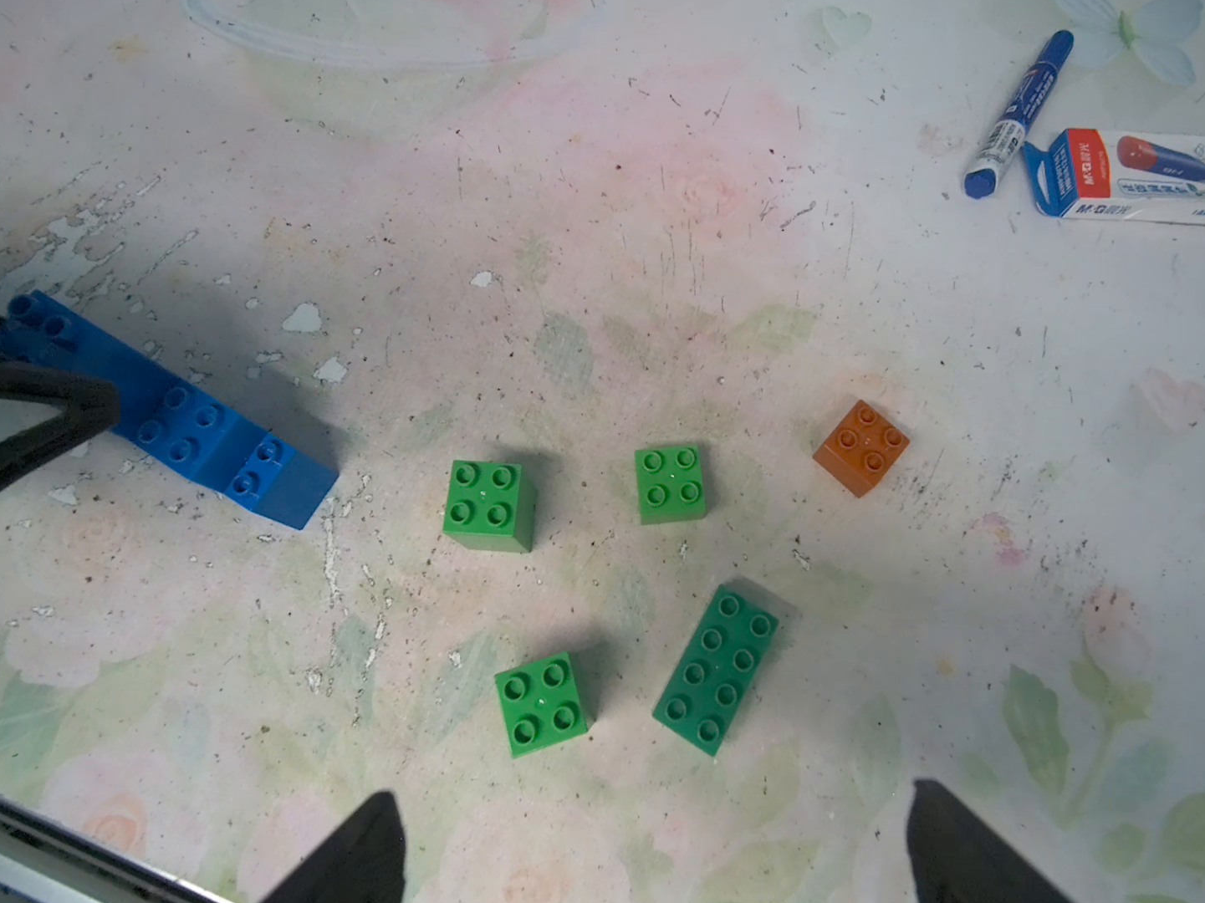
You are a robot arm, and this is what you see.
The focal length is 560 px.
Prompt: What's the spatial distance between the long dark green brick @ (719, 668) and the orange brick @ (861, 446)?
Response: 121 millimetres

Prompt: Is the long dark green brick @ (719, 668) small enough across to fit a 48 millimetres opening? Write 1 for yes and 0 for no.
Response: 1

